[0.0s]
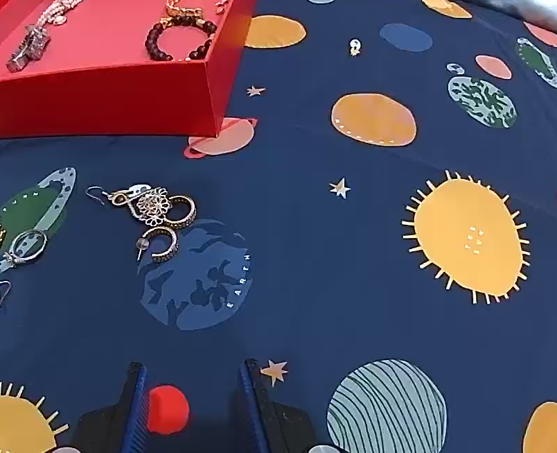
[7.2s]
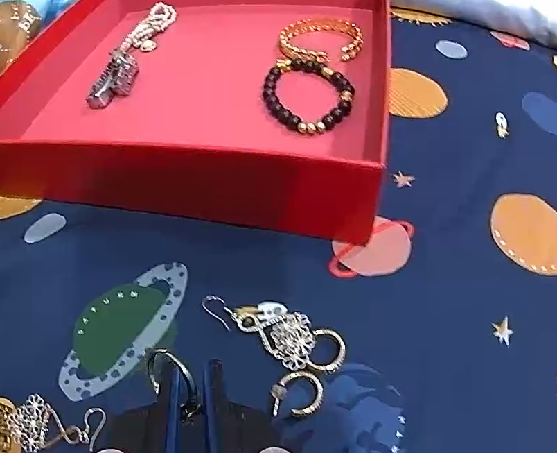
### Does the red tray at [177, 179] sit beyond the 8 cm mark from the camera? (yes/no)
yes

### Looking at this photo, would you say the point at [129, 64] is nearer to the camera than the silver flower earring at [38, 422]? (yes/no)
no

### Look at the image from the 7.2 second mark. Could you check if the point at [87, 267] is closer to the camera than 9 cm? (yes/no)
no

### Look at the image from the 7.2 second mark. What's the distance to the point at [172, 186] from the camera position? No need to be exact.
18 cm

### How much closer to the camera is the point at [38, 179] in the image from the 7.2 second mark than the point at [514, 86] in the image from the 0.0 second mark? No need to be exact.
7 cm

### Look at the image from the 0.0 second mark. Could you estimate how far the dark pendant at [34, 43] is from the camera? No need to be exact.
29 cm

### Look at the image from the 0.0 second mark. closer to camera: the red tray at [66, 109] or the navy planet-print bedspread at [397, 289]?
the navy planet-print bedspread

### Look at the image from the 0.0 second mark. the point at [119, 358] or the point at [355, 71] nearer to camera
the point at [119, 358]

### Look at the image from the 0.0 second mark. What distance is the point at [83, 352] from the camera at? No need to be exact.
16 cm

